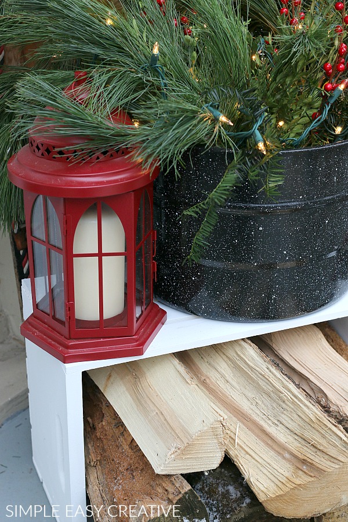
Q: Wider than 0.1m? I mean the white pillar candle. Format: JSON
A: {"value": false}
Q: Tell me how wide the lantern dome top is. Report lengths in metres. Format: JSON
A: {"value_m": 0.170}
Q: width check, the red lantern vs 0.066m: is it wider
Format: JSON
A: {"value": true}
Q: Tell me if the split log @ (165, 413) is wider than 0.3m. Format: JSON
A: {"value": false}
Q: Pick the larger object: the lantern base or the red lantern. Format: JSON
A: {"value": "red lantern"}
